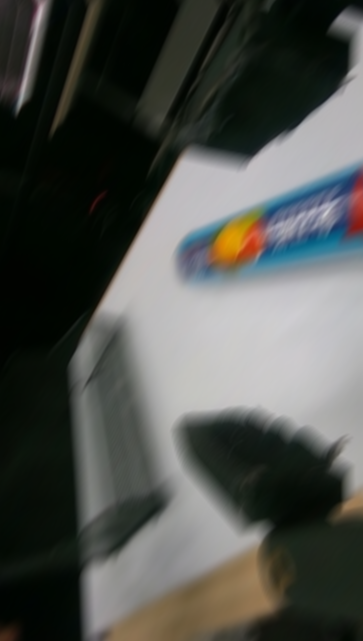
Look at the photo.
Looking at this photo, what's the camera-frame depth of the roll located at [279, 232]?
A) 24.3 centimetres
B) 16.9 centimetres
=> A) 24.3 centimetres
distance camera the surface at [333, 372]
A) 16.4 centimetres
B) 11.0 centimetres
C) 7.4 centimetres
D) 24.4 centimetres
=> D) 24.4 centimetres
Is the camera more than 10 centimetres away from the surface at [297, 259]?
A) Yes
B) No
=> A) Yes
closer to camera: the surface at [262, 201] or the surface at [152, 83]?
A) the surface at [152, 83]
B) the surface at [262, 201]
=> B) the surface at [262, 201]
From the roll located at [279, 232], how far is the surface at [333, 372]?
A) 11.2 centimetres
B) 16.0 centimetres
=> A) 11.2 centimetres
